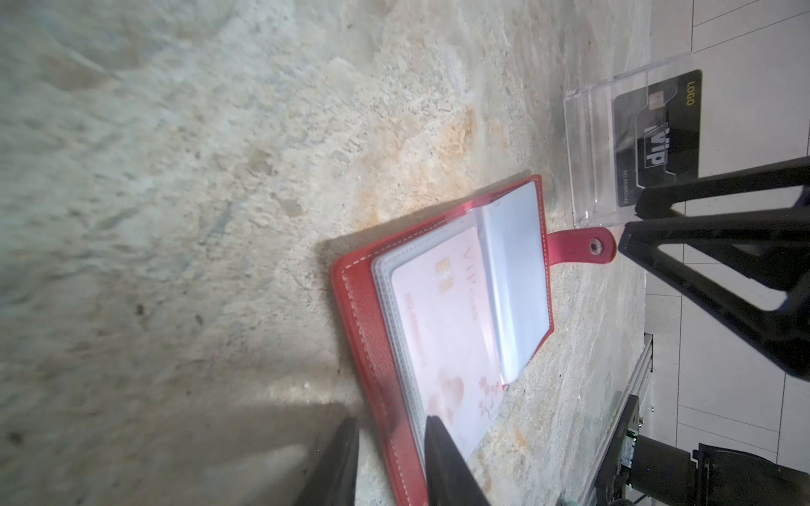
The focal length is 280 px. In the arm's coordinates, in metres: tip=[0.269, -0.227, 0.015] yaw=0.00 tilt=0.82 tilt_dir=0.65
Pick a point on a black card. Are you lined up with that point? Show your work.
Black card: pixel (657, 136)
Where the gripper would land if it went straight down: (380, 426)
Gap right in the image ≈ 0.249 m
Gap up in the image ≈ 0.149 m
Image right, in the arm's axes = (cos(yaw), sin(yaw)) = (cos(0.00), sin(0.00)) = (1.000, 0.000)
Image up, in the arm's axes = (-sin(yaw), cos(yaw)) = (0.000, 1.000)
Move = gap right × image right + gap up × image up = 0.249 × (1.000, 0.000) + 0.149 × (0.000, 1.000) = (0.249, 0.149) m
Target = tip + move = (0.269, -0.227) + (0.249, 0.149) = (0.518, -0.078) m
Distance to move = √(0.249² + 0.149²) = 0.290 m
Lined up (within 0.02 m)? 0.290 ≥ 0.02, so no
